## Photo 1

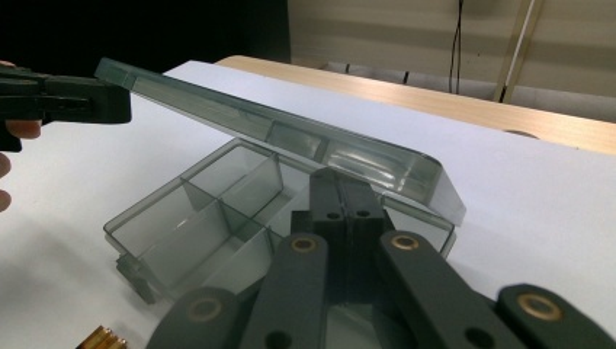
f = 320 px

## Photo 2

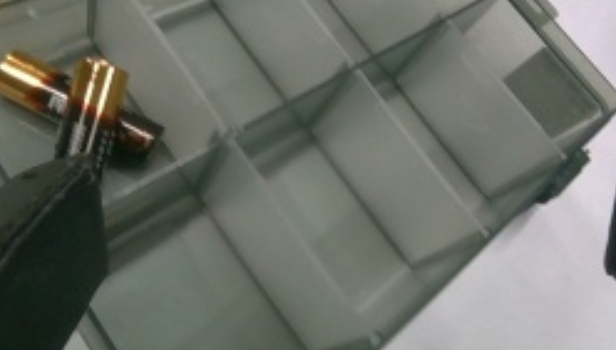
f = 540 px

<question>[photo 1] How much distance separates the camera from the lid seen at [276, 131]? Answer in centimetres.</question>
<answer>~9.8 cm.</answer>
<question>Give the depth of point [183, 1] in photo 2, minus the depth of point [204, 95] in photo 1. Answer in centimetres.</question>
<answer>7.4 cm.</answer>
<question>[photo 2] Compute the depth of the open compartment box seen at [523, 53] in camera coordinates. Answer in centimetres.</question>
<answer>~22.4 cm.</answer>
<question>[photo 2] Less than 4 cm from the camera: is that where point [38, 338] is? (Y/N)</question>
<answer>N.</answer>
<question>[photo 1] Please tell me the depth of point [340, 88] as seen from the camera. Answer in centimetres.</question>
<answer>~48.6 cm.</answer>
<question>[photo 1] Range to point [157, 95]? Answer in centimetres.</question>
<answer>~15.5 cm.</answer>
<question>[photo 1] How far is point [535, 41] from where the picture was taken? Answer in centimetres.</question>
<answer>~118.7 cm.</answer>
